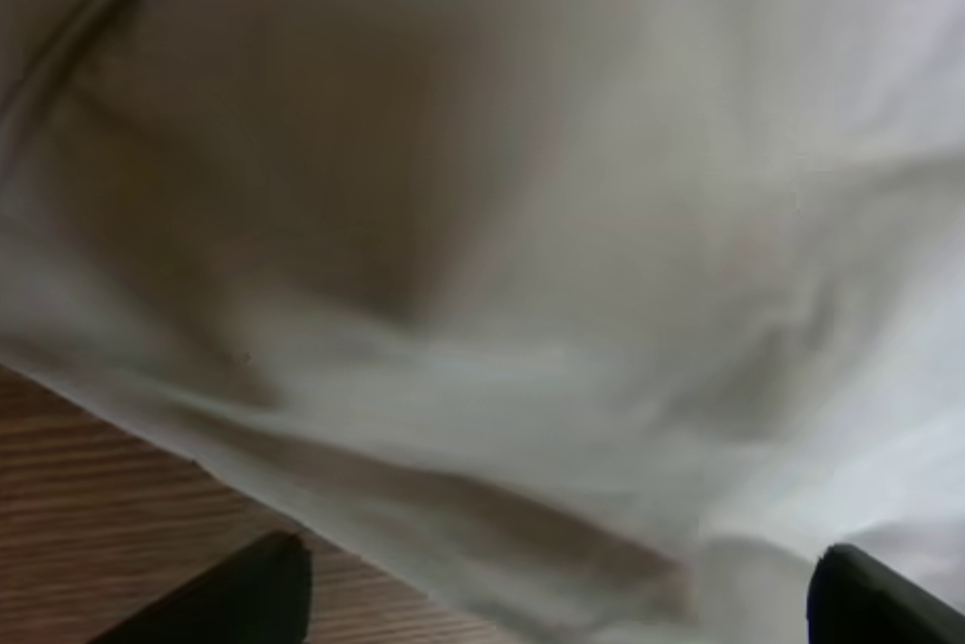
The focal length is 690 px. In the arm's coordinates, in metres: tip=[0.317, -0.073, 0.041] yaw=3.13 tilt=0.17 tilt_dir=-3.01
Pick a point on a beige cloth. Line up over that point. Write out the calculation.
Beige cloth: at (640, 269)
Spot straight below the gripper: (519, 386)
Gap right in the picture ≈ 0.025 m
Gap up in the picture ≈ 0.024 m
Picture right, in the arm's axes = (cos(yaw), sin(yaw)) = (cos(3.13), sin(3.13)) = (-1.000, 0.012)
Picture up, in the arm's axes = (-sin(yaw), cos(yaw)) = (-0.012, -1.000)
Move = gap right × picture right + gap up × picture up = 0.025 × (-1.000, 0.012) + 0.024 × (-0.012, -1.000) = (-0.025, -0.024) m
Target = tip + move = (0.317, -0.073) + (-0.025, -0.024) = (0.292, -0.097) m
Distance to move = √((-0.025)² + (-0.024)²) = 0.035 m
Lined up already (within 0.02 m)? 0.035 ≥ 0.02, so no
